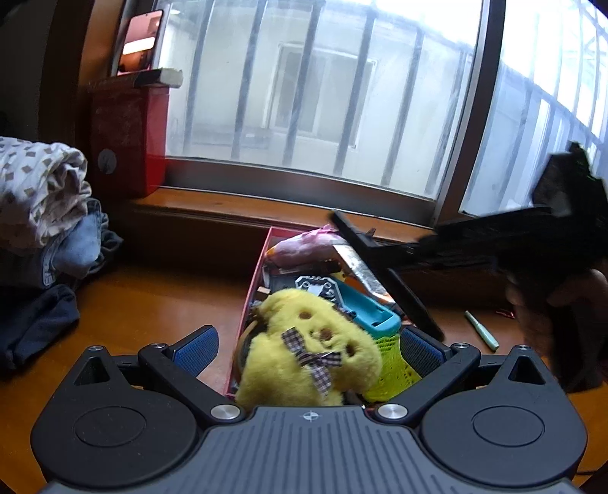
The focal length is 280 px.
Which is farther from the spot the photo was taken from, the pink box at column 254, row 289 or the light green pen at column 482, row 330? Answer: light green pen
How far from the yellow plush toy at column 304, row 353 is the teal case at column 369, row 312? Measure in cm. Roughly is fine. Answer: 14
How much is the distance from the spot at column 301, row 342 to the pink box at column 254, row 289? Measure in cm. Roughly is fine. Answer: 13
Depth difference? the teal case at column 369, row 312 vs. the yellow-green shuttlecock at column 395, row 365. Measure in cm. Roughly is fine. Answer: 8
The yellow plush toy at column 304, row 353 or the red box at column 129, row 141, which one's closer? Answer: yellow plush toy
